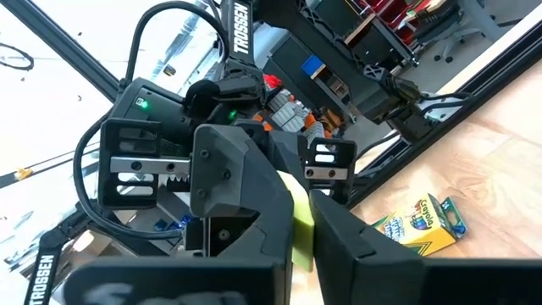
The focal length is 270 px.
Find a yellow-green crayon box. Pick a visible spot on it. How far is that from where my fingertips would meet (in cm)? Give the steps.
Where the fingertips would meet: at (299, 201), depth ≈ 10.9 cm
Yellow-green crayon box: at (426, 227), depth ≈ 31.7 cm
Ahead = object depth − fingertip depth = 31.7 − 10.9 = 20.8 cm
Right of the fingertips ≈ 16.9 cm
Down from the fingertips ≈ 6.7 cm
Total distance = √(ahead² + right² + down²) = √(20.8² + 16.9² + 6.7²) = 27.6 cm
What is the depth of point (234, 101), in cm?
28.4
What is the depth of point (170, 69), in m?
3.87
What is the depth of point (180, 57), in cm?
387.4
